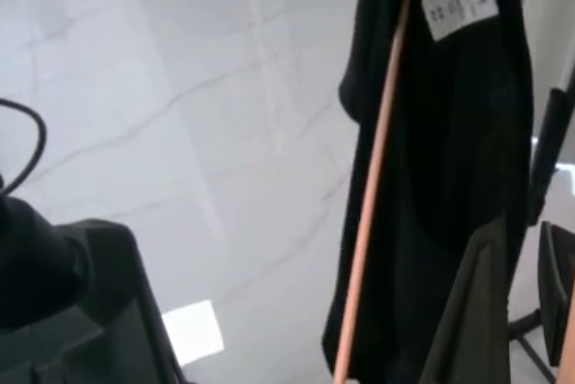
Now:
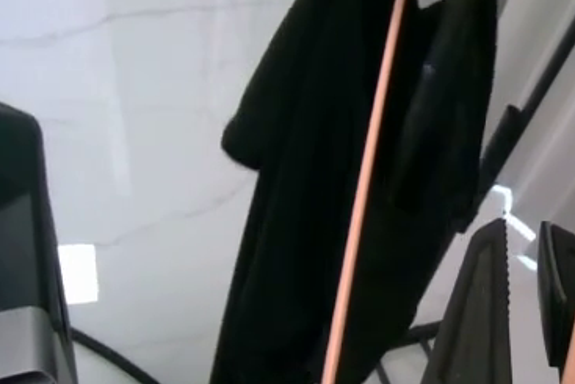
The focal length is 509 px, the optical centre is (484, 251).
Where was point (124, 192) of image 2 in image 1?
[221, 253]
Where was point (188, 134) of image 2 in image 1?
[263, 186]
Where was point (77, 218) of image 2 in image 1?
[187, 286]
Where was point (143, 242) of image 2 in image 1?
[246, 296]
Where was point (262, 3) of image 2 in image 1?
[300, 45]
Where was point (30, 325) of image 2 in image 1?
out of view
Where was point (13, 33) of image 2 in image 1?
[104, 135]
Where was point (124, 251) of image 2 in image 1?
[232, 308]
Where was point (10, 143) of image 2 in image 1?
[110, 257]
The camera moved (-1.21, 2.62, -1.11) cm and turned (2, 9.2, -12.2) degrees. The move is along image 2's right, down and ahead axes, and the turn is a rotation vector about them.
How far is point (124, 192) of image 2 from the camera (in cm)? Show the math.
Same point in image 1: (221, 253)
Lens distortion: too large to triangulate
Depth by eye: about 126.4 cm
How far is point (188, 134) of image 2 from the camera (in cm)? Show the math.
Same point in image 1: (263, 186)
Lens distortion: small
Without the rotation = (263, 186) rotated by (-2, -9.2, 12.2) degrees = (179, 141)
Parallax in x = 179 - 188 = -9 px, too small to triangulate
Depth by eye: about 146.1 cm
